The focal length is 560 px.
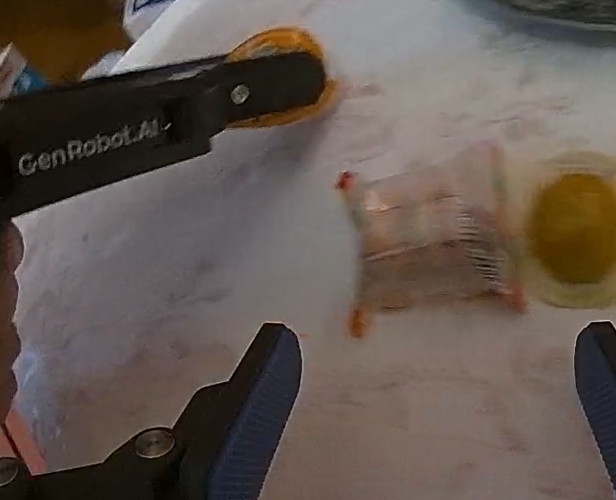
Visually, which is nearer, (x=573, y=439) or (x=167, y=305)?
(x=573, y=439)

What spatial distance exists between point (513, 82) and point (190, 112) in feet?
0.37

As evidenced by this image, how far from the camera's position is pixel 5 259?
147 millimetres

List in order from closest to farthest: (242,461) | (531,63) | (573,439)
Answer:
(242,461) → (573,439) → (531,63)

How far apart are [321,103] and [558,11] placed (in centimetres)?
8.9

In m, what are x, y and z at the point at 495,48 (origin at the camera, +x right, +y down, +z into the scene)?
(0.066, -0.072, 0.183)

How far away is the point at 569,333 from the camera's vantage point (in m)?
0.13

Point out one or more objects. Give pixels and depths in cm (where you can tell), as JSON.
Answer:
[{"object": "clear candy packet", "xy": [435, 238]}, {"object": "yellow jelly cup", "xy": [582, 229], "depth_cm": 12.2}]

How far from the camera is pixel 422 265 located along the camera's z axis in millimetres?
136

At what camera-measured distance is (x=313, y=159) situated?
199 mm

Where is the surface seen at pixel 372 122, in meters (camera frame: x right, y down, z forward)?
(0.022, -0.045, 0.194)

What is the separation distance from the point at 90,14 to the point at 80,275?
618 millimetres

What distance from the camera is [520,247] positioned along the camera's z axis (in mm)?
143

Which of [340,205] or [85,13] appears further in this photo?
[85,13]

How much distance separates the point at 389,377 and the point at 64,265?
0.560 feet

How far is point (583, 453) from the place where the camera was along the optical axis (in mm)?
113

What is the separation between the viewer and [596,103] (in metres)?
0.15

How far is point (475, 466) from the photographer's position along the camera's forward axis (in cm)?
12.5
